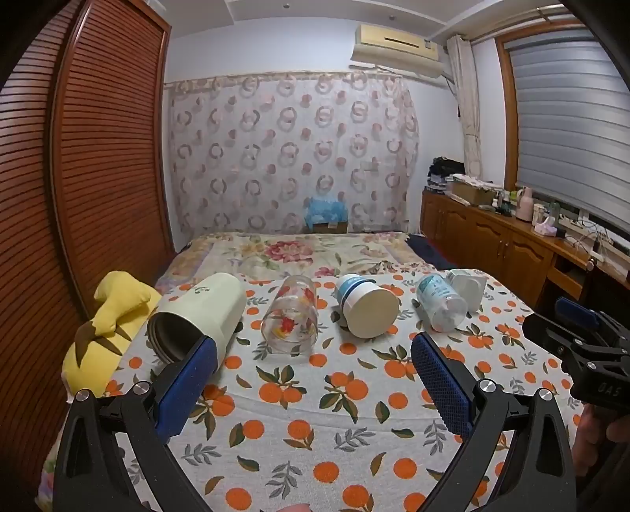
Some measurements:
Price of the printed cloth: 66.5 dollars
Check whether the distance from the camera to the yellow plush toy @ x=114, y=315 is below 200 mm.
no
Estimate how far the pale green tumbler @ x=201, y=311 lies from the point @ x=469, y=286 in the physical scene. (Unit: millimeters)
376
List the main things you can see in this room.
There are several cups and containers on a fruit-print cloth, a plush toy, a bed, curtains, an air conditioner, wooden cabinets and a window with a blind.
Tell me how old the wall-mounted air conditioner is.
The photo can't show how old the air conditioner is.
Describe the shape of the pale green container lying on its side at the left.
It is roughly cylindrical, with a round open end.
I'm checking: the pale green tumbler @ x=201, y=311 further than 300 mm from the camera?
no
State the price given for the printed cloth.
66.5 dollars
